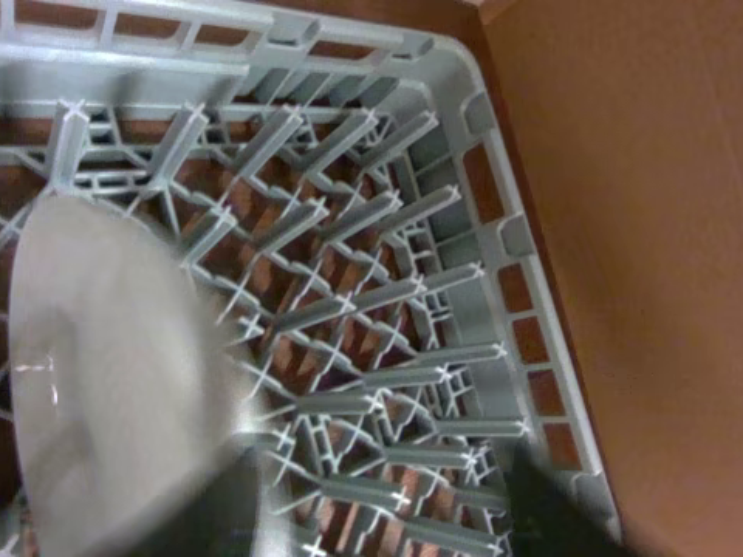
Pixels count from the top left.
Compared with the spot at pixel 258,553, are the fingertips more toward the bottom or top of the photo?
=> top
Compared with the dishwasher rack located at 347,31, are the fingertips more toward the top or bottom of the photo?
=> bottom
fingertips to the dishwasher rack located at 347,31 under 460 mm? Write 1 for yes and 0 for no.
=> 1
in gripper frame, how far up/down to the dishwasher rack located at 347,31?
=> up by 81 mm
